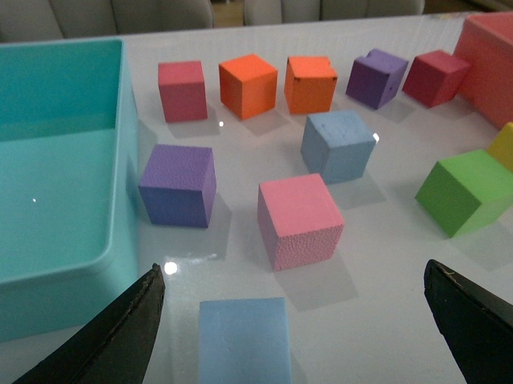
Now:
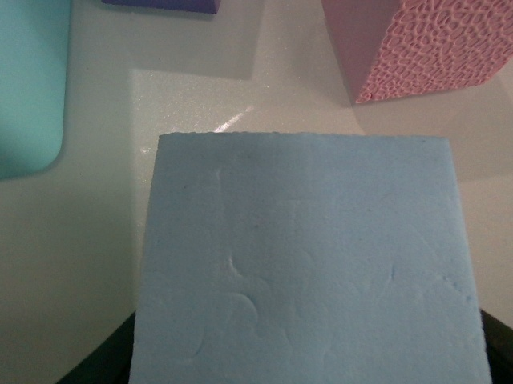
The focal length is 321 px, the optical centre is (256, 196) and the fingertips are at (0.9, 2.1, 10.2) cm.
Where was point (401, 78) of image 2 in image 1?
[290, 261]
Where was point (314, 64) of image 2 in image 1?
[255, 250]
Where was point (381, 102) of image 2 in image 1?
[286, 269]
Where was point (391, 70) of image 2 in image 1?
[284, 259]
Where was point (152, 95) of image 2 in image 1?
[176, 270]
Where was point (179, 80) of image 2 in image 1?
[190, 261]
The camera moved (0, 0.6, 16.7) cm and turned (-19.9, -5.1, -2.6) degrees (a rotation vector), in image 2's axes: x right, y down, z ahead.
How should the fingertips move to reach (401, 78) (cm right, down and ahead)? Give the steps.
Match in image 1: (290, 261)
Lens distortion: small
Without the rotation = (290, 261) rotated by (19.9, 5.1, 2.6) degrees = (319, 151)
Shift in x = 319 − 401 = -82 px
Pixels from centre = 319 − 256 = 63 px
Depth = (focal length × move right − pixels from centre × move ahead) / shift = (321 × 0 − 63 × 16.7) / (-82) = (0 − 1052.1) / (-82) = -1052.1 / (-82) = 12.8 cm
Right of the camera ≈ 5.9 cm
Down from the camera ≈ -4.8 cm
From the fingertips = (right, down, depth) − fingertips = (5.9, -4.8, 12.8) − (0.9, 2.1, 10.2) = (5.0, -6.9, 2.6) cm
Between the fingers? no
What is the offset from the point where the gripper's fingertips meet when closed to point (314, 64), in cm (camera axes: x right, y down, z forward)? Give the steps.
Match in image 1: (255, 250)
Lens distortion: small
Without the rotation = (255, 250) rotated by (19.9, 5.1, 2.6) degrees = (284, 138)
Shift in y = 138 − 64 = 74 px
Pixels from centre = 138 − 196 = -58 px
Depth = (focal length × move down − pixels from centre × move ahead) / shift = (321 × 0.6 − (-58) × 16.7) / 74 = (192.6 − (-968.6)) / 74 = 1161.2 / 74 = 15.7 cm
Right of the camera = (x − centre x) × depth / focal length = (314 − 256) × 15.7 / 321 = 2.8 cm
Down from the camera = (y − centre y) × depth / focal length = (64 − 196) × 15.7 / 321 = -6.5 cm
From the fingertips = (right, down, depth) − fingertips = (2.8, -6.5, 15.7) − (0.9, 2.1, 10.2) = (1.9, -8.6, 5.5) cm
Between the fingers? no
